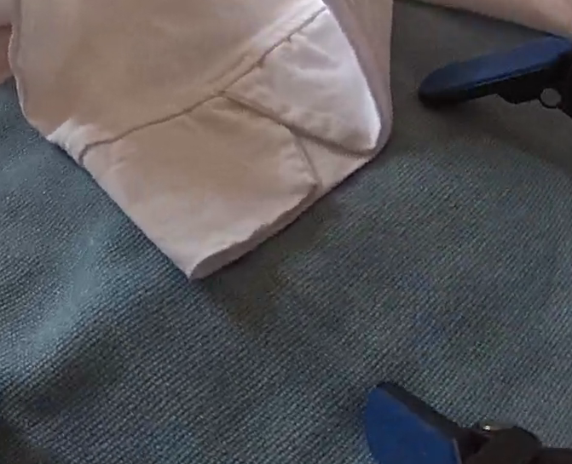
Question: Compute the depth of the spot at (344, 293) in camera coordinates. Report lengths in inches. A rough figure will do. Number only.
Answer: 7

Question: Give me the depth of the spot at (557, 237). Report lengths in inches. A rough figure will do. Number only.
Answer: 8

Question: Tell me the distance between the camera and the spot at (571, 376). Report lengths in inches. A rough figure will do. Number only.
Answer: 6

